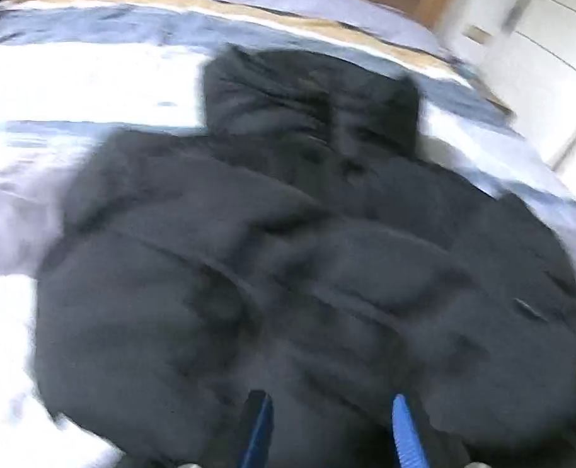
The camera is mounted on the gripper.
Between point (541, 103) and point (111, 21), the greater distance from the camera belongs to point (541, 103).
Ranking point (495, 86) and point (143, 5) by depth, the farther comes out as point (495, 86).
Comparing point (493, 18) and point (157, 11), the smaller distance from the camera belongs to point (157, 11).
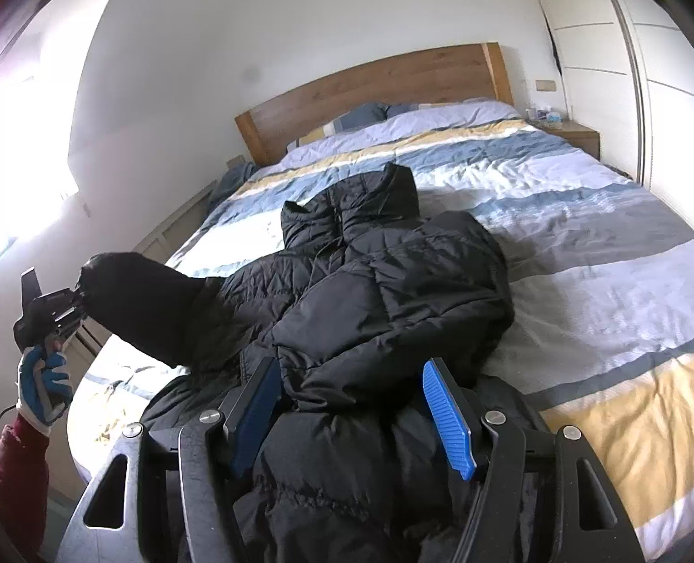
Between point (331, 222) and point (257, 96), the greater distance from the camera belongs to point (257, 96).
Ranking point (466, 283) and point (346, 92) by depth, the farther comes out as point (346, 92).
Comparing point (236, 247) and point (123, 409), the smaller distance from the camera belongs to point (123, 409).
